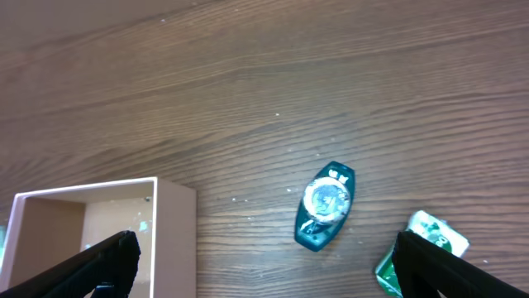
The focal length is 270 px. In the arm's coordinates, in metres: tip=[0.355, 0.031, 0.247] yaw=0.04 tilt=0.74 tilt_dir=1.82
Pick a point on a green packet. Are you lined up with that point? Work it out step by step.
Green packet: at (431, 228)
Spot straight below the gripper: (299, 235)
Offset right in the image ≈ 0.140 m
Offset up in the image ≈ 0.007 m
Image right, in the arm's axes = (cos(yaw), sin(yaw)) = (cos(0.04), sin(0.04)) = (0.999, 0.040)
Image up, in the arm's axes = (-sin(yaw), cos(yaw)) = (-0.040, 0.999)
Move = offset right × image right + offset up × image up = 0.140 × (0.999, 0.040) + 0.007 × (-0.040, 0.999) = (0.140, 0.013) m
Target = tip + move = (0.355, 0.031) + (0.140, 0.013) = (0.495, 0.044) m
Distance to move = √(0.140² + 0.013²) = 0.141 m
Lined up (within 0.02 m)? 0.141 ≥ 0.02, so no
